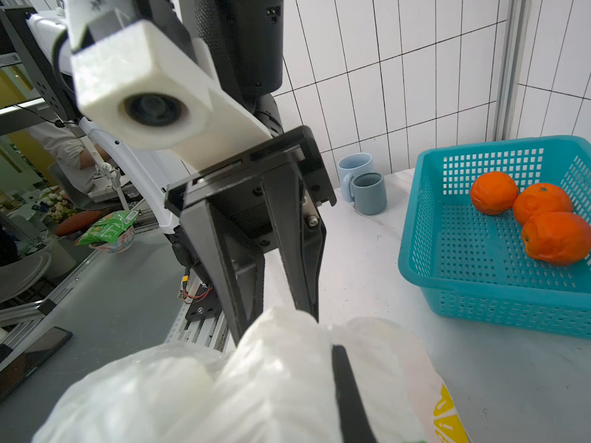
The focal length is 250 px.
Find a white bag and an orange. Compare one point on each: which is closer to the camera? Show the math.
White bag: at (177, 392), depth ≈ 5.7 cm
Orange: at (557, 234), depth ≈ 33.6 cm
Compare the depths: 5.7 < 33.6
Closer to the camera: white bag
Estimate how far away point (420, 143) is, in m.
0.725
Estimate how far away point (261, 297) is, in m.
0.142
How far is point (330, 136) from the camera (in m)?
0.698
